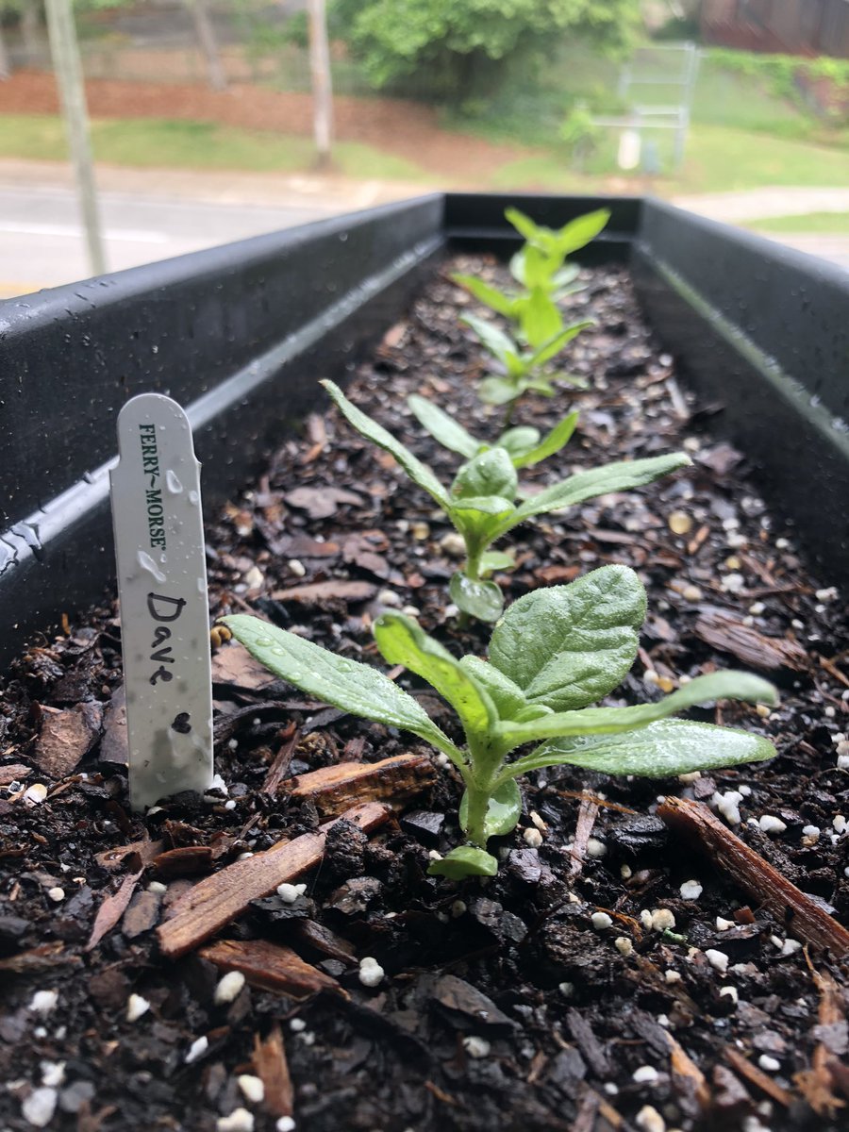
Input: Work out how far the leaf with water droplet near (335, 679) is from the camera's viewpoint.
Options: 6.5 cm | 18.8 cm | 11.1 cm
Output: 18.8 cm
Input: Check if the fuzzy green leaf near (641, 712) is closer to camera than the plant stem near (476, 814).
Options: Yes | No
Output: Yes
Input: What's the camera depth reading for the green seedling near (526, 697)?
Options: 8.2 cm | 12.6 cm | 30.2 cm | 19.5 cm
Output: 19.5 cm
Input: Need the farther of the spot at pixel (554, 606) and the spot at pixel (76, 498) from the camera.
Options: the spot at pixel (76, 498) | the spot at pixel (554, 606)
Output: the spot at pixel (76, 498)
